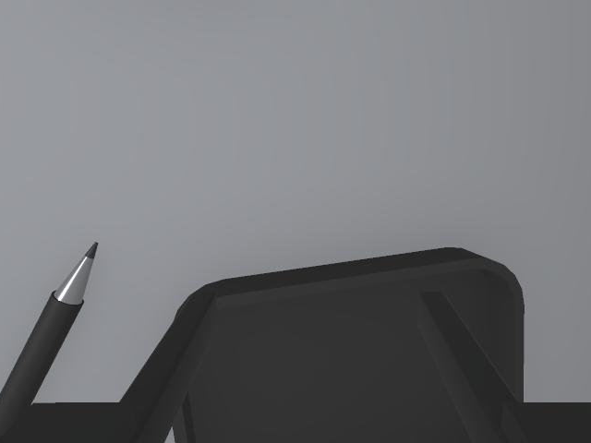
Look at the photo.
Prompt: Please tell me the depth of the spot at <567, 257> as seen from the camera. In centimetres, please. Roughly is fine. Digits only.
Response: 20

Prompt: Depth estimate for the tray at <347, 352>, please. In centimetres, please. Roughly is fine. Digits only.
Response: 19

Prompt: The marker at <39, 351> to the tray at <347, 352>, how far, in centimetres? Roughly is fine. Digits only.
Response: 12

